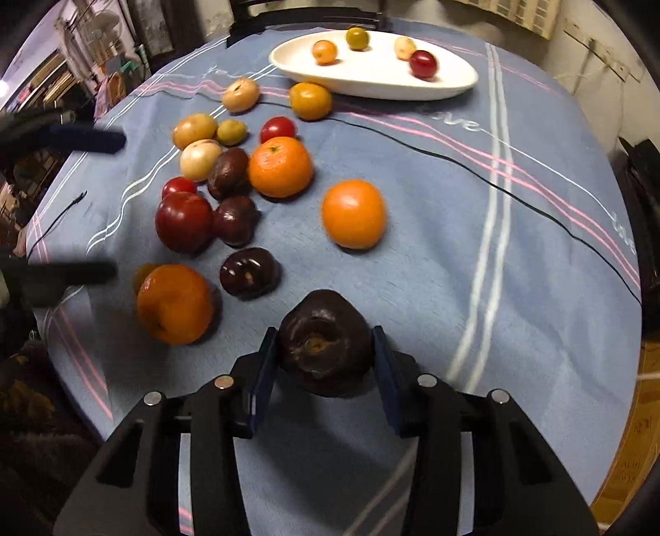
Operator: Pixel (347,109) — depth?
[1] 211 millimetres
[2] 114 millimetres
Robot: [1]
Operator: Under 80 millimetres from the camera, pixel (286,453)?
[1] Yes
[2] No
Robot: [2]
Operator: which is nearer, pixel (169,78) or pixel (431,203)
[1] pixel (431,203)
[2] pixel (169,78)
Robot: [1]
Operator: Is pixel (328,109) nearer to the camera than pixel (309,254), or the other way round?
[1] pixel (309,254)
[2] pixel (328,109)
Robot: [1]
